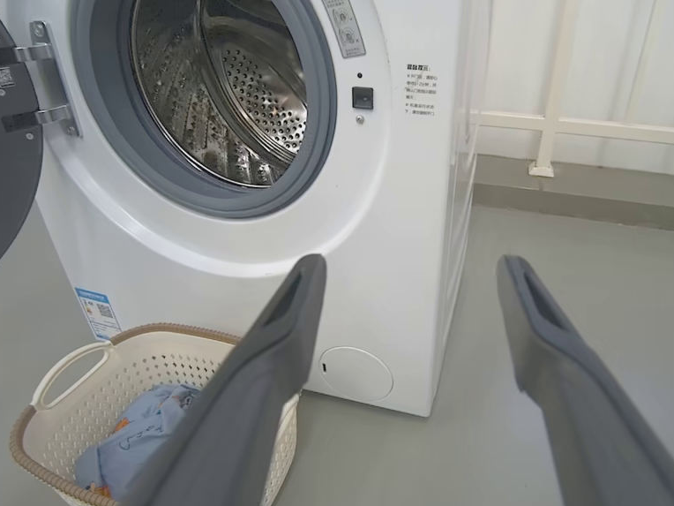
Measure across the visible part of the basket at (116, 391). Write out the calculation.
Real size ≈ 21.5 cm
Opposite edges: (49, 485), (166, 324)
Size in pixels = √((166 − 49)² + (485 − 324)²) = 199 px
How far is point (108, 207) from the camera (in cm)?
57.4
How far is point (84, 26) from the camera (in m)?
0.472
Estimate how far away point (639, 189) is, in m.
1.231
